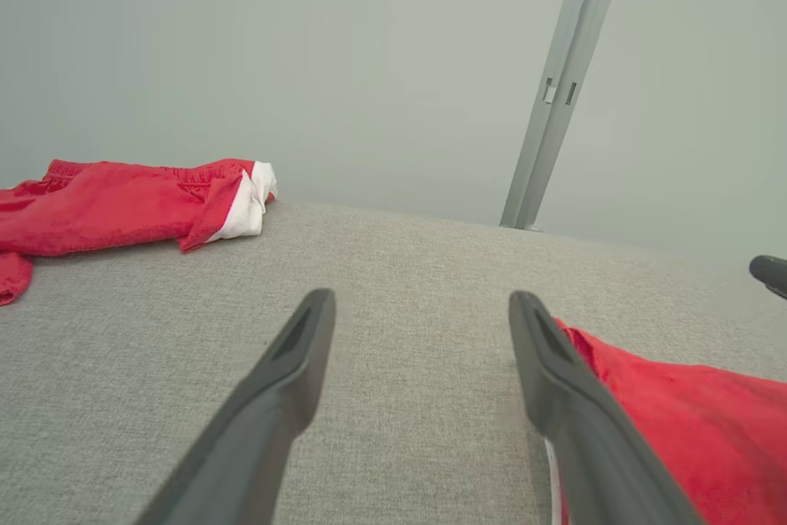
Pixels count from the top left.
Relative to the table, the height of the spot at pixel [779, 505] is 0.038 m.
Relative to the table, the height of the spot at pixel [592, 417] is 0.141 m.
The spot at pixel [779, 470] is 0.045 m above the table.
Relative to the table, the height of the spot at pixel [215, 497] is 0.132 m.
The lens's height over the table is 0.195 m.
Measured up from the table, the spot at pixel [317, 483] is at 0.000 m.
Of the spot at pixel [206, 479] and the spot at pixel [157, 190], the spot at pixel [157, 190] is lower.
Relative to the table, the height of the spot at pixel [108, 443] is 0.000 m.
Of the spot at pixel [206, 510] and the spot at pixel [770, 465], the spot at pixel [770, 465] is lower.
